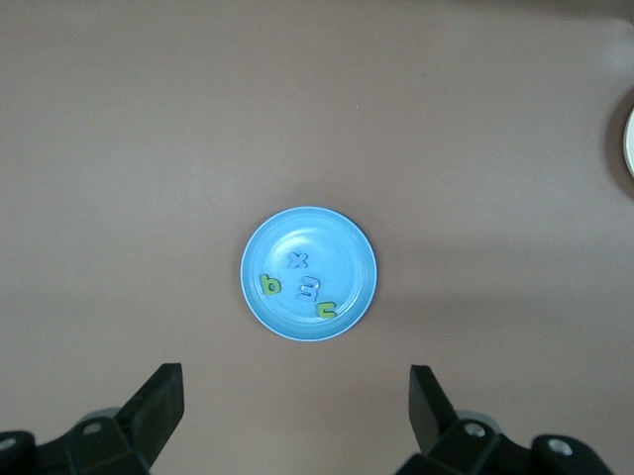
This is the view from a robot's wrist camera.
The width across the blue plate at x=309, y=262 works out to 200 mm.
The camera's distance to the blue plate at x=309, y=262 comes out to 583 mm.
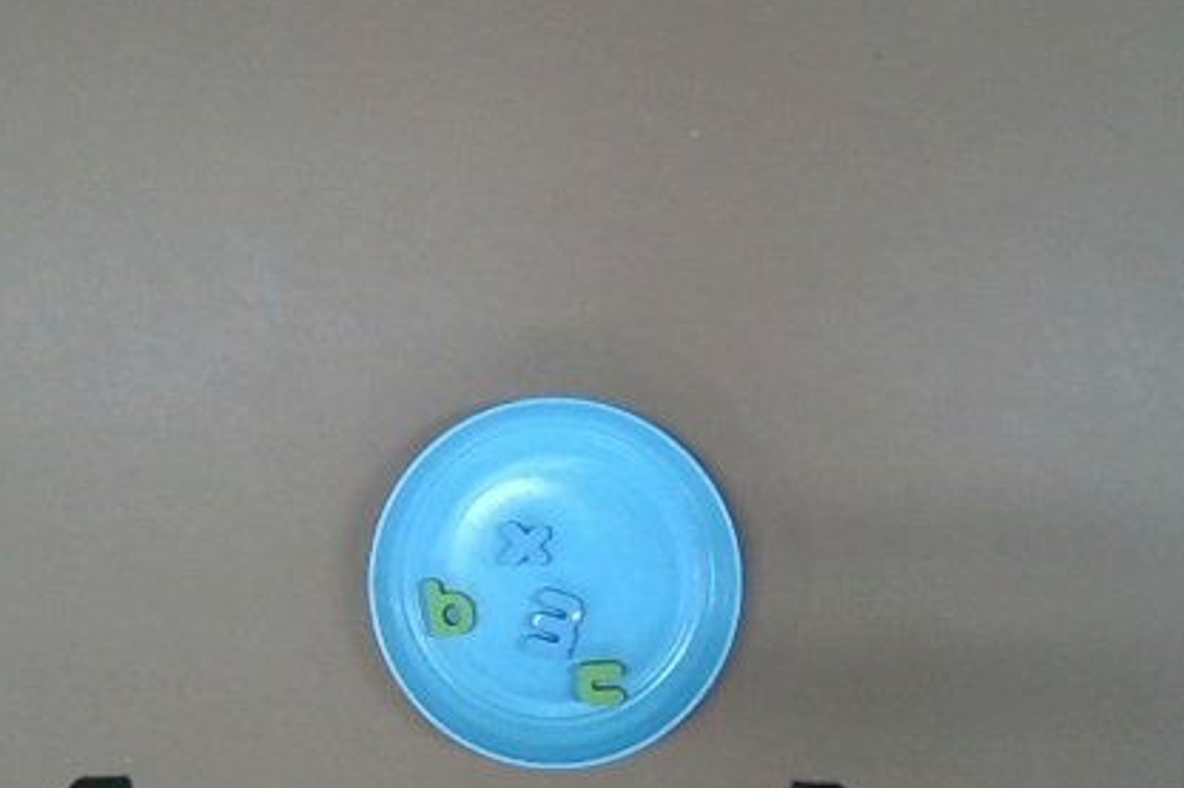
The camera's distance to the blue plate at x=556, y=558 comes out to 611 mm.
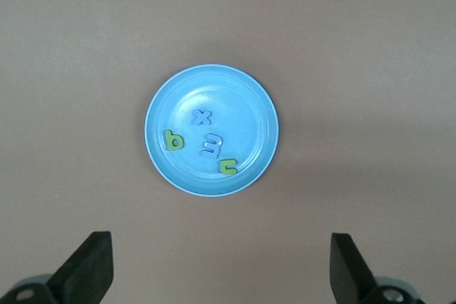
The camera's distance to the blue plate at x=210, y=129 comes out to 575 mm.
